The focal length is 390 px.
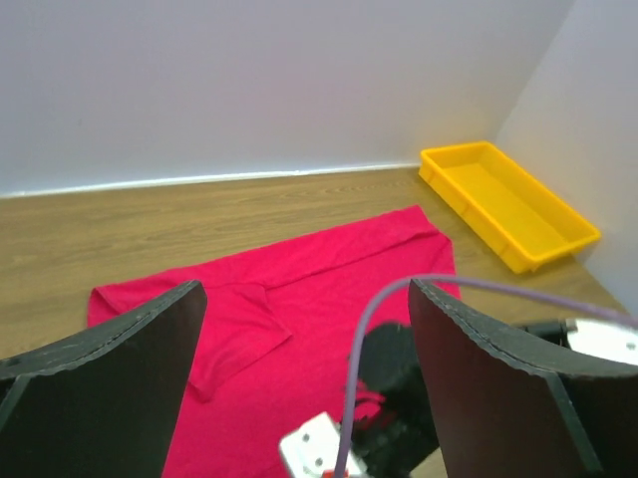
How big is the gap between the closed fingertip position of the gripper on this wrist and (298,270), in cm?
53.2

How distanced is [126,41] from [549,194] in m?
0.913

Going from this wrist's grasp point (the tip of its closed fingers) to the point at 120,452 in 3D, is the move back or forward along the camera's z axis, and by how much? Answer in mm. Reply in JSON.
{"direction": "back", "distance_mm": 61}

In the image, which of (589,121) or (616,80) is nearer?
(616,80)

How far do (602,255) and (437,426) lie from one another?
933mm

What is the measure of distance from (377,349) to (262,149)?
60.7 cm

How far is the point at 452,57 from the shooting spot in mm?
816

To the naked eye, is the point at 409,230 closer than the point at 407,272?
No

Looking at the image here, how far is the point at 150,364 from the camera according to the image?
0.339 feet

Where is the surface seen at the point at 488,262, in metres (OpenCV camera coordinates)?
(0.342, 0.036, 0.795)

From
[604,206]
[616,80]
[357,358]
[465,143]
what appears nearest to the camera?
[357,358]

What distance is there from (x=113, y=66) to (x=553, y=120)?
0.922 meters

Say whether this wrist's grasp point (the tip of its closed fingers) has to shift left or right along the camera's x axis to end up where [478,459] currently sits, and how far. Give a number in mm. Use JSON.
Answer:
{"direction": "right", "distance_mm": 42}

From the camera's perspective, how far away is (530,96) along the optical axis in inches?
37.28

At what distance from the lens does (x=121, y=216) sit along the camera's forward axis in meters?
0.694

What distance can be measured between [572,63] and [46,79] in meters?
1.012

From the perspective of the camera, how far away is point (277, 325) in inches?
23.30

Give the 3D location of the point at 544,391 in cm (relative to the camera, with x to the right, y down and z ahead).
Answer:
(3.5, 2.3, 6.1)

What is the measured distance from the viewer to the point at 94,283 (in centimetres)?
59.4

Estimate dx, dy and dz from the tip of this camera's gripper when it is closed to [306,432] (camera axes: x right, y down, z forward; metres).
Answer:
(-0.006, 0.130, 0.153)

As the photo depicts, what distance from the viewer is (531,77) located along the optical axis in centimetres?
93.6

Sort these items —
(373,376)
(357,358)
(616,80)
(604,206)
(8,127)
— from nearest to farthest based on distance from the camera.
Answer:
(373,376) → (357,358) → (8,127) → (616,80) → (604,206)

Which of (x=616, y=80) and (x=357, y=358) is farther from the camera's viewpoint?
(x=616, y=80)

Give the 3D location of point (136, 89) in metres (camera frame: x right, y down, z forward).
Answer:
(-0.308, -0.258, 0.641)

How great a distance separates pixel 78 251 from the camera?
628 mm

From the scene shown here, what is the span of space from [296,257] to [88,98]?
1.411 feet

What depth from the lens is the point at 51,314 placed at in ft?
1.796
